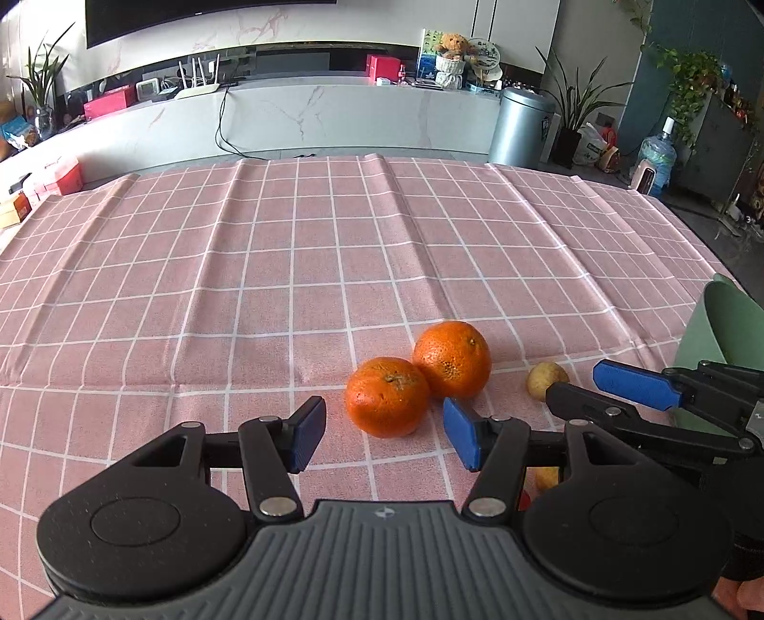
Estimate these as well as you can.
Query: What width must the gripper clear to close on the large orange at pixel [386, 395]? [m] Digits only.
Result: 0.043
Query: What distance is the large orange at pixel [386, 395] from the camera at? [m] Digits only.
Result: 0.169
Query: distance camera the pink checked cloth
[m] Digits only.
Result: 0.245
